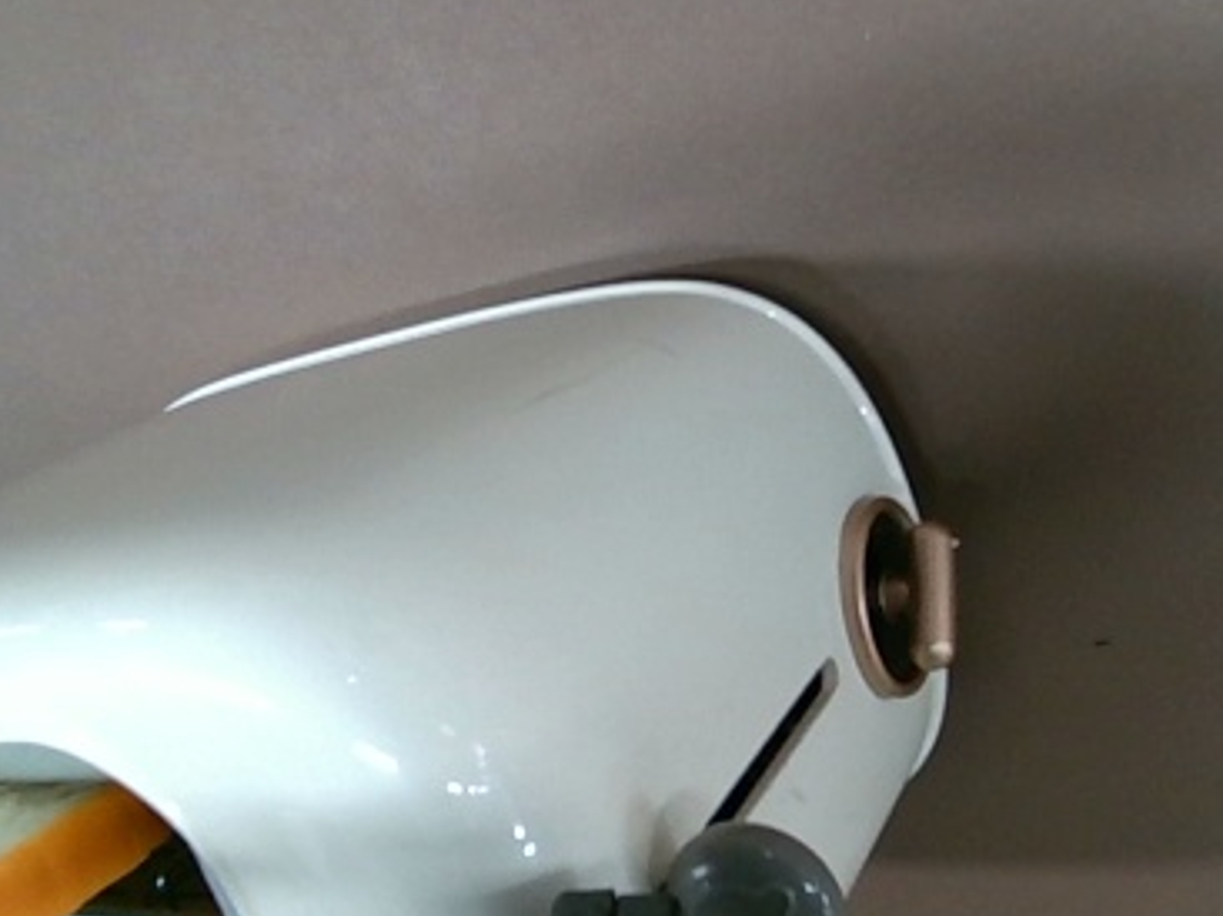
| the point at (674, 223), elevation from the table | 0.0 cm |
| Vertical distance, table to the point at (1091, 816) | 0.0 cm |
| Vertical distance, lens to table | 25.8 cm |
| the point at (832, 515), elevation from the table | 5.0 cm |
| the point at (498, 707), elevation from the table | 14.3 cm |
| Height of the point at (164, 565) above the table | 14.6 cm |
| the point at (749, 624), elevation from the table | 9.1 cm |
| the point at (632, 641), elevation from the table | 11.7 cm |
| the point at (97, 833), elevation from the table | 15.5 cm |
